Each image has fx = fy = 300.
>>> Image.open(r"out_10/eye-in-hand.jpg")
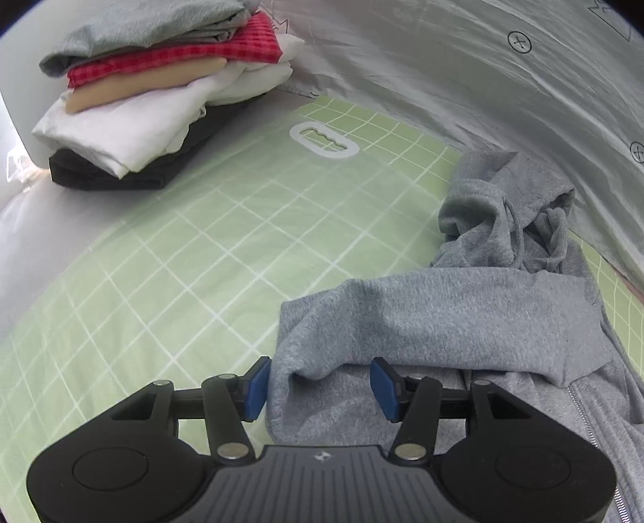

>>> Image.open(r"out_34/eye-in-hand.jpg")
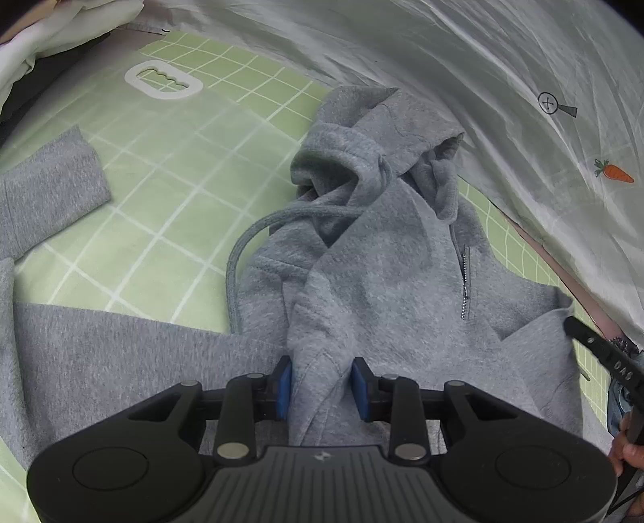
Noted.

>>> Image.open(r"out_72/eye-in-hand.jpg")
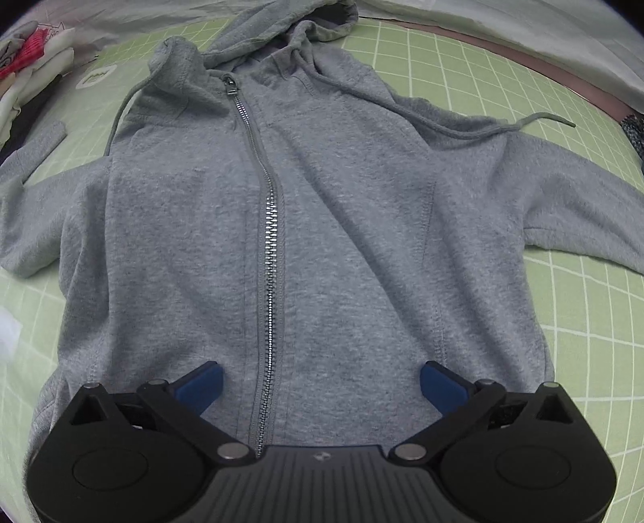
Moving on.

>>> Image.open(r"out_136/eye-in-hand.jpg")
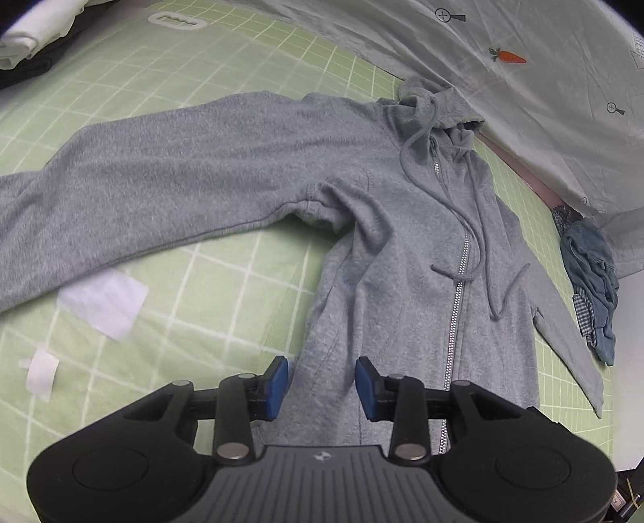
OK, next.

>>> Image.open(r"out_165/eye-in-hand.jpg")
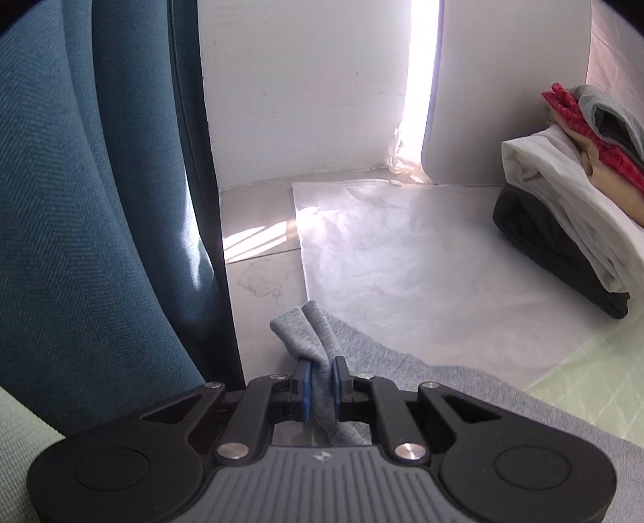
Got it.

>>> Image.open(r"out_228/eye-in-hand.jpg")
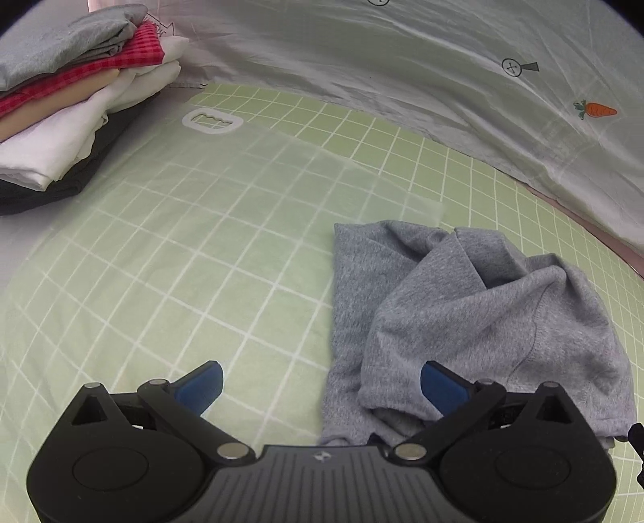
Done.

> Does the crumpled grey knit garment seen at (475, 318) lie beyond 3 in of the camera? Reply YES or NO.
YES
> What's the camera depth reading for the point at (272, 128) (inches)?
about 13.6 in
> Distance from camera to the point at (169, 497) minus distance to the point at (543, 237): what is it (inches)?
about -10.7 in
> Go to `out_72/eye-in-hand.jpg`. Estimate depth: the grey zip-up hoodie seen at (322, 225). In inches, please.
about 5.7 in
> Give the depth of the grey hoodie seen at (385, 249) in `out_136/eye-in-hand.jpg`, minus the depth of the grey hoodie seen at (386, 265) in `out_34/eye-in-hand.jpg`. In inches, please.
2.0 in
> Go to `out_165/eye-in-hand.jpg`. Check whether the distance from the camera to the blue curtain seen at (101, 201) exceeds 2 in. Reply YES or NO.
YES
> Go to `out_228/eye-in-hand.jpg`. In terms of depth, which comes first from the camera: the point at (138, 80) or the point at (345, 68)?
the point at (138, 80)
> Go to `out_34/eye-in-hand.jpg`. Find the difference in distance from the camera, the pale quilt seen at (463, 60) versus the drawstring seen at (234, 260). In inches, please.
about 1.6 in
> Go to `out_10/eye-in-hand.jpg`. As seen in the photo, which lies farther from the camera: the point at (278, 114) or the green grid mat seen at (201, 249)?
the point at (278, 114)
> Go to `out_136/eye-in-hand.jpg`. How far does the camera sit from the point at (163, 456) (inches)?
about 2.1 in
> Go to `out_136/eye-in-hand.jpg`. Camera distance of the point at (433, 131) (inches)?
about 14.8 in
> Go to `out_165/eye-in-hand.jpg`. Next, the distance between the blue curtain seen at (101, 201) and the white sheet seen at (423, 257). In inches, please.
about 10.2 in
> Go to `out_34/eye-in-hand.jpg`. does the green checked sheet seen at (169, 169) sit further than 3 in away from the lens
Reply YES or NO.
YES
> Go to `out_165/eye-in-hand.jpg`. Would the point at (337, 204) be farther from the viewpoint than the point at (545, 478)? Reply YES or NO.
YES
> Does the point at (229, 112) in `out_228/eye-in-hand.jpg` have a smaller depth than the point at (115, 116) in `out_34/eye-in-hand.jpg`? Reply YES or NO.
NO
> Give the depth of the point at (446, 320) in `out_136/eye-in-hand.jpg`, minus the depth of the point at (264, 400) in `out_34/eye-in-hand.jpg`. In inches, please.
6.2 in
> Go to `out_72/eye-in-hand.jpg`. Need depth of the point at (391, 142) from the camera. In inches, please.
about 6.5 in
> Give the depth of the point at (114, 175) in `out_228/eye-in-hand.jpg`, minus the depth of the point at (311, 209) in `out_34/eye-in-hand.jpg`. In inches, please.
4.7 in
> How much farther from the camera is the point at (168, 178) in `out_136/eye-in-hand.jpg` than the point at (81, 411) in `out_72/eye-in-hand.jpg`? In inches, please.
4.8 in
